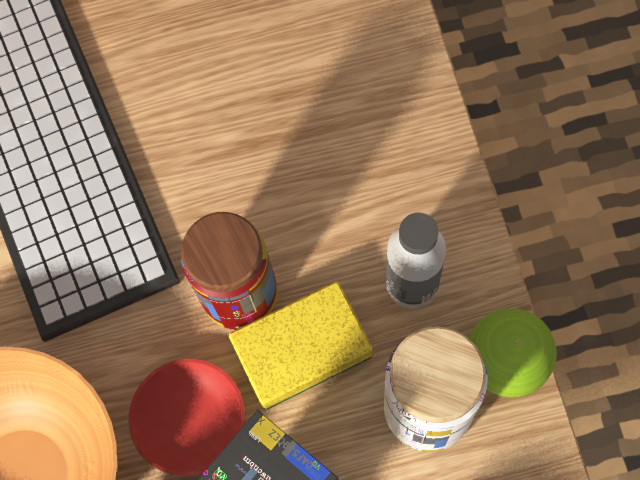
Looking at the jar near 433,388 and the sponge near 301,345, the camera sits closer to the jar.
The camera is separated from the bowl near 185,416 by 97.3 cm.
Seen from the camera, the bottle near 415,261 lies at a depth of 88.5 cm.
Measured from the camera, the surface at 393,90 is 106.4 cm away.
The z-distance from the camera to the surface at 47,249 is 101.2 cm.
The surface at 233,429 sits 96.0 cm from the camera.
